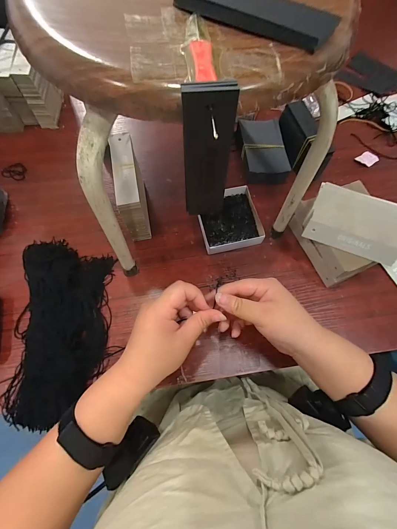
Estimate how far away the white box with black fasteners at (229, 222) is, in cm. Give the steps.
Endpoints: (226, 189), (241, 248)
Physical size ≈ 10.8 cm
Apparent size = √((241 - 226)² + (248 - 189)²) = 61 px
Focal length ≈ 260 px
Depth = focal length × physical size / apparent size = 260 × 10.8 / 61 = 46.0 cm
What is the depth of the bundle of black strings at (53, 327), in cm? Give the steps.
Endpoints: (64, 240), (33, 431)
Physical size ≈ 28.6 cm
Apparent size = √((64 - 33)² + (431 - 240)²) = 193 px
Depth = focal length × physical size / apparent size = 260 × 28.6 / 193 = 38.5 cm
